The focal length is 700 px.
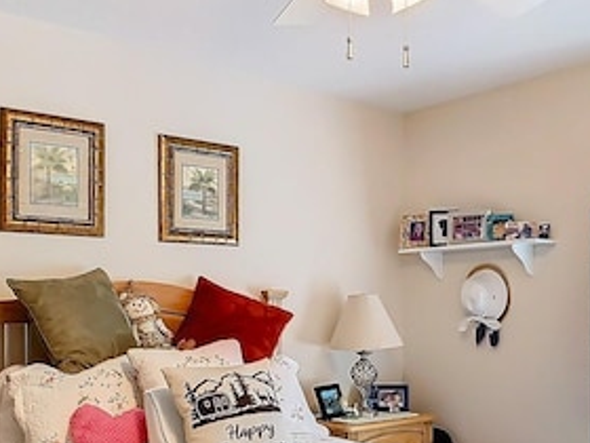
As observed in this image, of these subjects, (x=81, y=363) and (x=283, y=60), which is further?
(x=283, y=60)

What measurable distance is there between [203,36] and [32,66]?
76 centimetres

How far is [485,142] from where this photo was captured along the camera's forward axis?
4.06 m

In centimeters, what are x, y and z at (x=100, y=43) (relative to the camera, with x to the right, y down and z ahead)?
(-89, -80, 344)

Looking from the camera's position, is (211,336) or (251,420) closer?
(251,420)

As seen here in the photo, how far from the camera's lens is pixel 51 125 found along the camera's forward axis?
3255 mm

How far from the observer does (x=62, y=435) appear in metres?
2.53

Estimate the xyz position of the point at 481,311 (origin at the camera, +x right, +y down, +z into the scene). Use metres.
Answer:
(1.06, 0.51, 3.88)

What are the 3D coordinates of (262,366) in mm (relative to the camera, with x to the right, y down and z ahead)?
(-129, 588, 2795)

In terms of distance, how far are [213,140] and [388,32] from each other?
106 cm

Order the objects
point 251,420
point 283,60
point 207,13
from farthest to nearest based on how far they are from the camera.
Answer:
point 283,60
point 207,13
point 251,420

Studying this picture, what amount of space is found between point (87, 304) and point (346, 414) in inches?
63.4

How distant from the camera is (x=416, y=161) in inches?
177

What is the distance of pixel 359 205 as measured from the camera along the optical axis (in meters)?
4.33

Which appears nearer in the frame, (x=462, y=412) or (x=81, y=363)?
(x=81, y=363)

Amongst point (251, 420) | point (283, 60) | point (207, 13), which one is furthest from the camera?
point (283, 60)

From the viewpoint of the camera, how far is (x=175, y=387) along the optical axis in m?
2.54

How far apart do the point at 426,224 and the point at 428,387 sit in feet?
3.26

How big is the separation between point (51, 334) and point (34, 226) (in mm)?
547

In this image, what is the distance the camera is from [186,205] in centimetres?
362

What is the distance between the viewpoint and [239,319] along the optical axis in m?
3.34

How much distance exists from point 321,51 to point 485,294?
157 cm

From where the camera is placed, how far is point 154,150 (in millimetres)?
3563
